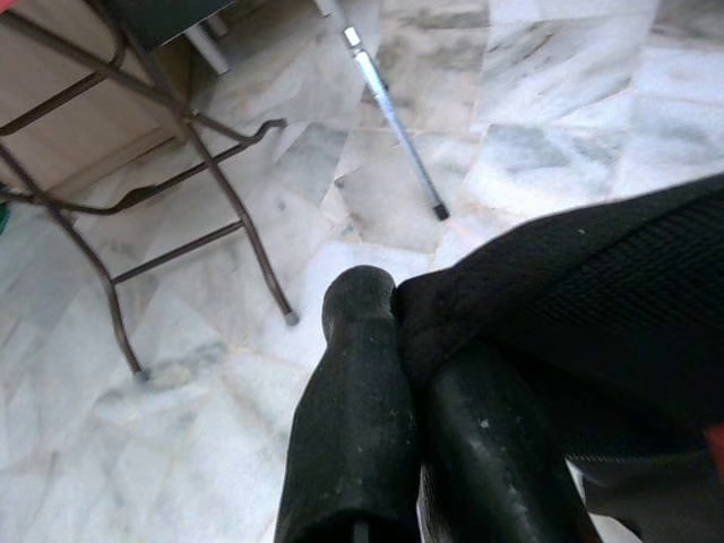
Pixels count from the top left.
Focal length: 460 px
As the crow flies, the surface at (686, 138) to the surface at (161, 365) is 1124 mm.
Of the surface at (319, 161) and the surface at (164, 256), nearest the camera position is the surface at (164, 256).
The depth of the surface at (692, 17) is 885 mm.
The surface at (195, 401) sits 936 mm from the camera.
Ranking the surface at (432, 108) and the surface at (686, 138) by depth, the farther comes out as the surface at (432, 108).
